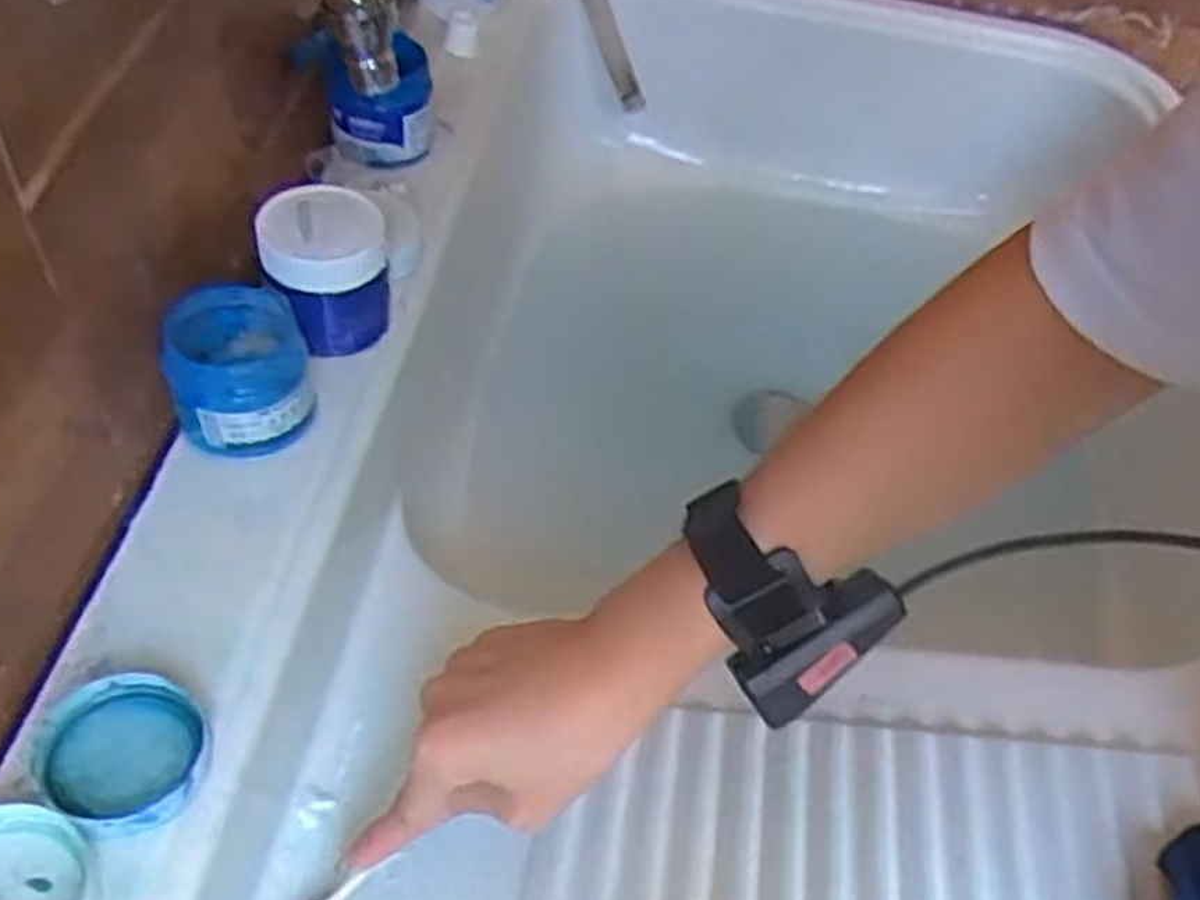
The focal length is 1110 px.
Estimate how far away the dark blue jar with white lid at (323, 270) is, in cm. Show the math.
Edges: (322, 183), (323, 359)
Real span: about 8.2 cm
Span in the image = sqrt((323 - 322)^2 + (359 - 183)^2) = 176 px
Depth = focal length * real span / span in the image = 1110 * 8.2 / 176 = 51.7 cm
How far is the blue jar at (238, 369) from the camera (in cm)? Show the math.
Edges: (237, 283), (237, 456)
Real span: about 7.5 cm
Span in the image = 456 - 283 = 173 px
Depth = focal length * real span / span in the image = 1110 * 7.5 / 173 = 48.1 cm
